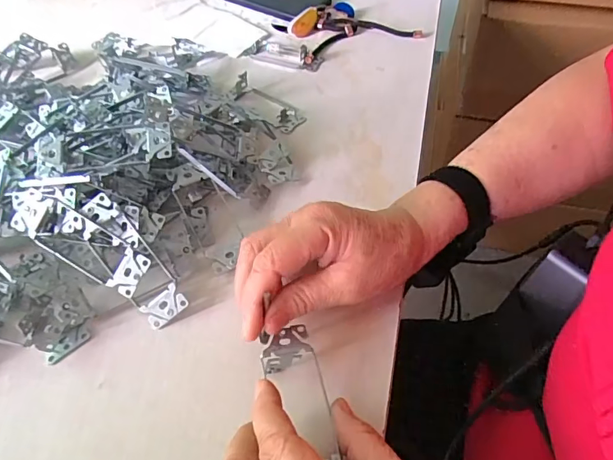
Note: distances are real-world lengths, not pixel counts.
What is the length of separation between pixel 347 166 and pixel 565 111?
183mm

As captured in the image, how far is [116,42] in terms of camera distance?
20.86 inches

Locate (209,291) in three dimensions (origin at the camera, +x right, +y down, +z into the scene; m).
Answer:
(-0.077, 0.049, 0.353)

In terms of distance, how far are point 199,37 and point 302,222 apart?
412mm

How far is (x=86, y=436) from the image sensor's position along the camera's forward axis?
29.0 cm

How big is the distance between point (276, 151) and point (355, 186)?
81 millimetres

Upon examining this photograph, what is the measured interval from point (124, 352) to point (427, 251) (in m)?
0.231

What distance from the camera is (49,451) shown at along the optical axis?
0.935 ft

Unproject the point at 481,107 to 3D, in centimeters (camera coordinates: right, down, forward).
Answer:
(33.5, -23.5, 85.7)

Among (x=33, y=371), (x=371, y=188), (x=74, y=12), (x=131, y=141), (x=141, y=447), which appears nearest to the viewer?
(x=141, y=447)

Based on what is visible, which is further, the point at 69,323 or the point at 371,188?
the point at 371,188

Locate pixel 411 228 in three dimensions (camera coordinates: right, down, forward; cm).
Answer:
(7.2, -0.1, 30.8)

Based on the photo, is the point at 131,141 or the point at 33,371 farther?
the point at 131,141

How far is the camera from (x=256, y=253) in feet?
0.962

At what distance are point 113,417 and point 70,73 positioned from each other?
43.5 centimetres

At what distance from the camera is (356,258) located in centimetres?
29.0

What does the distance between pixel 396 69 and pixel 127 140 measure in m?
0.317

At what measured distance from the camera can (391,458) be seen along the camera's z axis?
0.241 meters

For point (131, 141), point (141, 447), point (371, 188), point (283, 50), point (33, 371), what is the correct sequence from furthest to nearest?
1. point (283, 50)
2. point (371, 188)
3. point (131, 141)
4. point (33, 371)
5. point (141, 447)

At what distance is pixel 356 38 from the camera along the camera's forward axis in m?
0.561

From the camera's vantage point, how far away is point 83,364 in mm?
319

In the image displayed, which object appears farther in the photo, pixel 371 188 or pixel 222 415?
pixel 371 188

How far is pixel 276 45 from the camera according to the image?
21.66 inches
